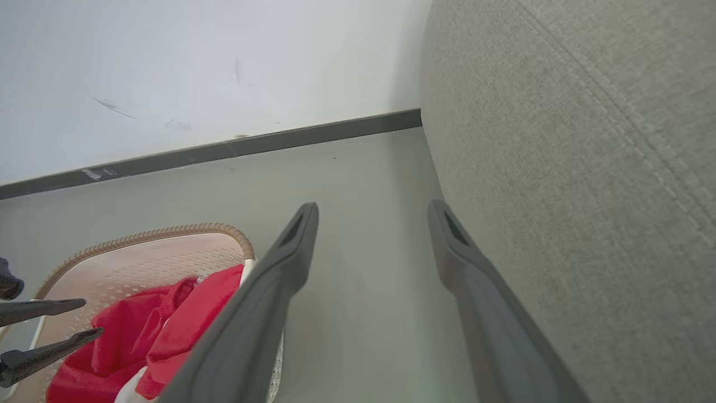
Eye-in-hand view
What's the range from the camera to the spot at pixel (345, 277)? around 43.2cm
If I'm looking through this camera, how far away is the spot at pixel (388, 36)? around 41.2cm
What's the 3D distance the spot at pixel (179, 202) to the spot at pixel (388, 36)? around 50.8cm
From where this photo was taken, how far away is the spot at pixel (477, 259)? around 7.7cm
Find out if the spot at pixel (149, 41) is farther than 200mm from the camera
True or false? true
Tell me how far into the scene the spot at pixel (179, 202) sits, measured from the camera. around 56.5cm
